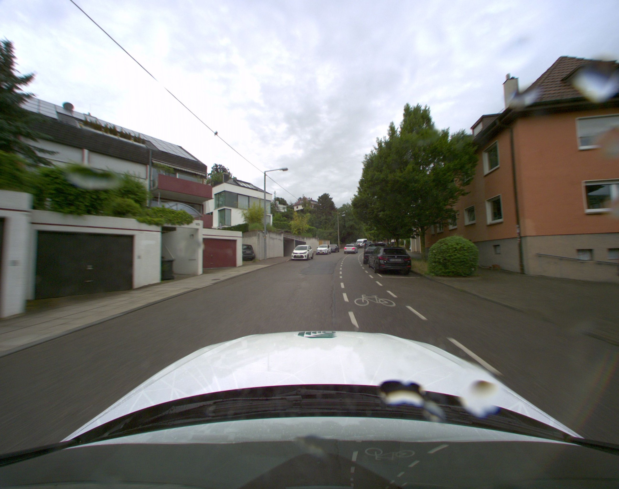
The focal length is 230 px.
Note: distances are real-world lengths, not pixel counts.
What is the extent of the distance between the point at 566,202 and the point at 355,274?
9946mm

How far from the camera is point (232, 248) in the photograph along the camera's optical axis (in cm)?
1769

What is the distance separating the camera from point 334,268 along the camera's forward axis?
600 inches

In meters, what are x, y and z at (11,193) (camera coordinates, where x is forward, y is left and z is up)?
(5.38, 7.03, 1.13)

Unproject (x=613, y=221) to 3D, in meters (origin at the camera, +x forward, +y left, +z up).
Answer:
(10.12, -13.09, 0.93)

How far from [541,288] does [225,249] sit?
671 inches

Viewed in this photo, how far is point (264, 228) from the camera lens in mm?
26328

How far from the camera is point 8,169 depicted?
5392mm

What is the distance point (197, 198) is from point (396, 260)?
17.6m

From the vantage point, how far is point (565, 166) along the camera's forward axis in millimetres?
10544

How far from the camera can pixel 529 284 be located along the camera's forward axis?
27.3 ft

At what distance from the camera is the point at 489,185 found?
1326cm

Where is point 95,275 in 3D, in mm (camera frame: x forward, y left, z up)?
(8365, 7872, -1158)

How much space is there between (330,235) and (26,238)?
7477 cm

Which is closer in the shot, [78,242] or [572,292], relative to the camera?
[572,292]

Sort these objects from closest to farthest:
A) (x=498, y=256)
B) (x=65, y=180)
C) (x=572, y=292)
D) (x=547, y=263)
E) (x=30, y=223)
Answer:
(x=30, y=223) < (x=572, y=292) < (x=65, y=180) < (x=547, y=263) < (x=498, y=256)

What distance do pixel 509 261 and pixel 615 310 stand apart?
24.9ft

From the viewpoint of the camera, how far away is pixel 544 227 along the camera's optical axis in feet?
34.4

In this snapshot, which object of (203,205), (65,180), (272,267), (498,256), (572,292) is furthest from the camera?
(203,205)

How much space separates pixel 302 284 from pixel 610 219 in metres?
13.7

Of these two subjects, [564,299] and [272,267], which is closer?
[564,299]

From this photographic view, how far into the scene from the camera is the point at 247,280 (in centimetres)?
1031

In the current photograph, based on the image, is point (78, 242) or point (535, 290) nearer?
point (535, 290)
